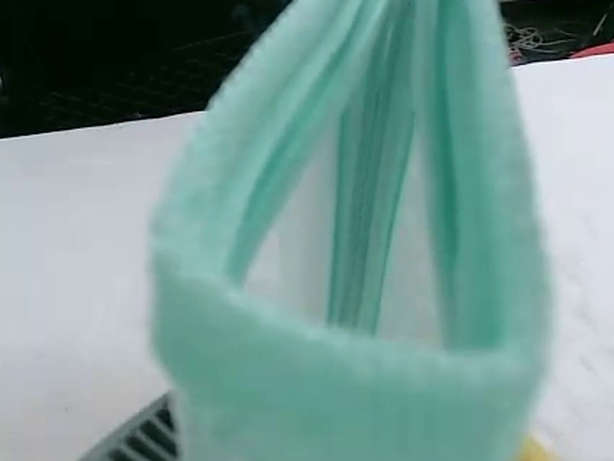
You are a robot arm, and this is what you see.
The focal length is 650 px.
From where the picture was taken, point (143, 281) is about 35 cm away.
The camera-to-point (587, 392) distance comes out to 30 cm.
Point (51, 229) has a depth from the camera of 38 cm.
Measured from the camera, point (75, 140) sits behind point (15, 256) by 9 cm.
